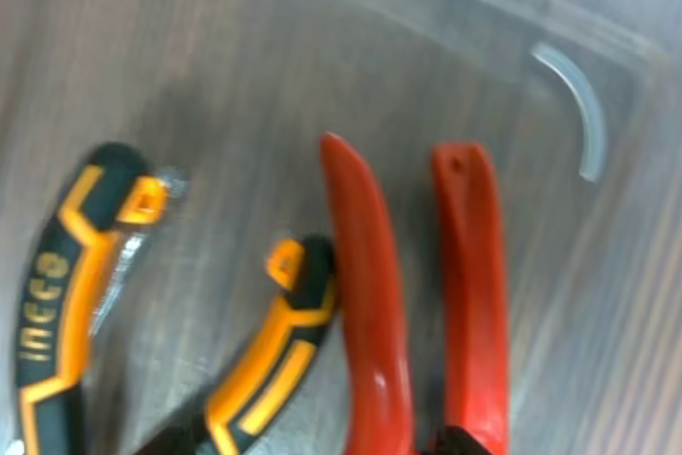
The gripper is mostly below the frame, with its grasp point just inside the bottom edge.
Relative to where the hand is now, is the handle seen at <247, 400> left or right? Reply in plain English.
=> Relative to my fingers, the handle seen at <247, 400> is on my left.
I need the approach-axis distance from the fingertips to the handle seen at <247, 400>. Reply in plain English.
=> The gripper's remaining advance to be level with the handle seen at <247, 400> is 35mm.
